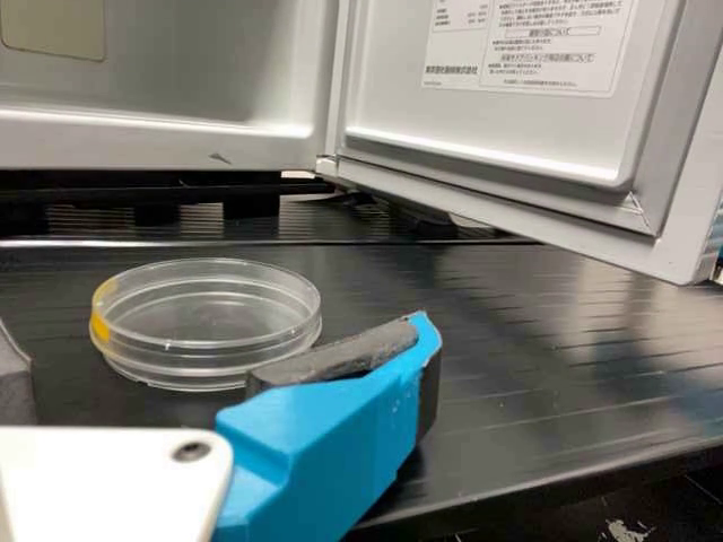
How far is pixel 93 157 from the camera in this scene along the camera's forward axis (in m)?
0.35

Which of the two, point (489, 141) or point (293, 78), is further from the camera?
point (293, 78)

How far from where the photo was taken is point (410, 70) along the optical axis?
398 mm

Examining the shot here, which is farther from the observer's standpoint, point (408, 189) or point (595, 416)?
point (408, 189)

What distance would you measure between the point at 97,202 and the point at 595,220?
334 mm

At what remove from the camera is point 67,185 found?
14.23 inches

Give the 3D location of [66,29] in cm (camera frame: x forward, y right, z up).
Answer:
(56.3, -32.2, 26.3)

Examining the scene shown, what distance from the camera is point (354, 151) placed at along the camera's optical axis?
0.46m

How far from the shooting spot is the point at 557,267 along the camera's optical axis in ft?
1.37

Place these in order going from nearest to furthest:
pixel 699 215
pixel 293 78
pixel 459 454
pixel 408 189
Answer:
pixel 459 454
pixel 699 215
pixel 408 189
pixel 293 78

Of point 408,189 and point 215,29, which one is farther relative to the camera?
point 215,29

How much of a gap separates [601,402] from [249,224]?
0.31 metres

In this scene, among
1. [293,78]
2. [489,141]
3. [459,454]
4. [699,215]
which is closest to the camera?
[459,454]

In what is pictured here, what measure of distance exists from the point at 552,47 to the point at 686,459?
8.92 inches

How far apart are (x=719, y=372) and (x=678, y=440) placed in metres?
0.09

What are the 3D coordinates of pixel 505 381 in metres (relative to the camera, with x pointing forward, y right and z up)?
(0.233, 0.067, -0.052)

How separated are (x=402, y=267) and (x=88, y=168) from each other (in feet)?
0.76

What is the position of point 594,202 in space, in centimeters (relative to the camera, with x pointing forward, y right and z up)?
(28.7, 13.3, 3.6)

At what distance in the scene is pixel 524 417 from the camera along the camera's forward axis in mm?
207

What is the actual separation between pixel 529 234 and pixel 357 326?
5.31 inches

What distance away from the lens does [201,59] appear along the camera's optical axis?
0.61 metres

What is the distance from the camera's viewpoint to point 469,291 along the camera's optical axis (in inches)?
13.35

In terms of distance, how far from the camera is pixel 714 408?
232mm
